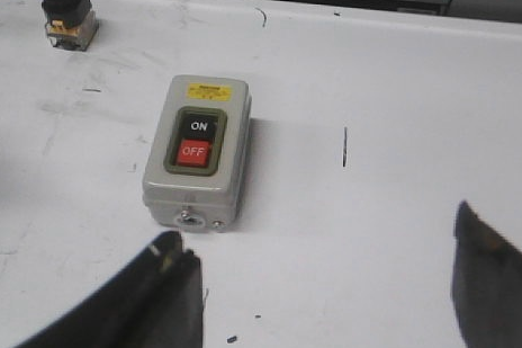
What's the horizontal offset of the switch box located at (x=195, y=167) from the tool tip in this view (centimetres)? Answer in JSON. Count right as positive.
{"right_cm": -7.8}
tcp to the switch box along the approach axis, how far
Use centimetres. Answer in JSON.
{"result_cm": 21.3}
